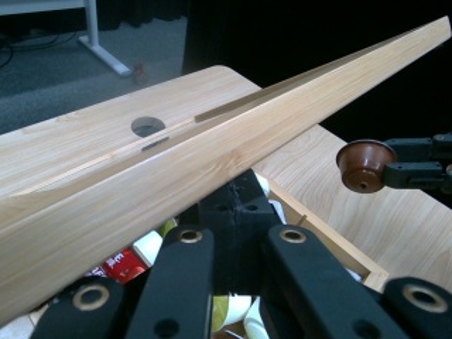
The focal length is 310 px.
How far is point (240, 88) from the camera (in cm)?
56.0
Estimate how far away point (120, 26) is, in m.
2.161
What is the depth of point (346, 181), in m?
0.285
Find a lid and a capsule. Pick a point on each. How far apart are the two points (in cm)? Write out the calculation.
Lid: pixel (175, 191), depth ≈ 7.3 cm
Capsule: pixel (362, 164), depth ≈ 27.4 cm
Gap in the image plane ≈ 15.7 cm
Depth gap = 27.4 - 7.3 = 20.1 cm
Straight-line distance = sqrt(gap in the image plane^2 + depth gap^2) = sqrt(15.7^2 + 20.1^2) = 25.5 cm
